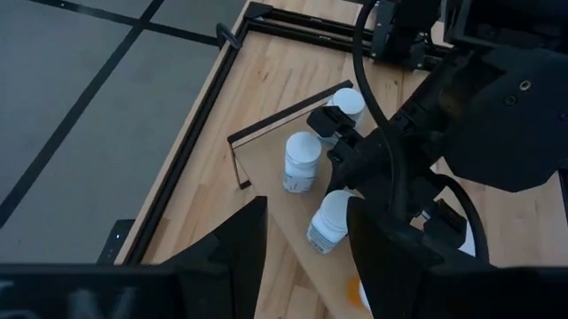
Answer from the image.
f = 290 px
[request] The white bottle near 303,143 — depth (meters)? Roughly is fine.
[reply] Looks like 0.31 m.
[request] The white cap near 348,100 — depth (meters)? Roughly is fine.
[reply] Looks like 0.35 m.
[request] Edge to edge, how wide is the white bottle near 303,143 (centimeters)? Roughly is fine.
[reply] Probably around 3 cm.
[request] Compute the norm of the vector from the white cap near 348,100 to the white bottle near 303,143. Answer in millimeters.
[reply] Roughly 83 mm in a straight line.
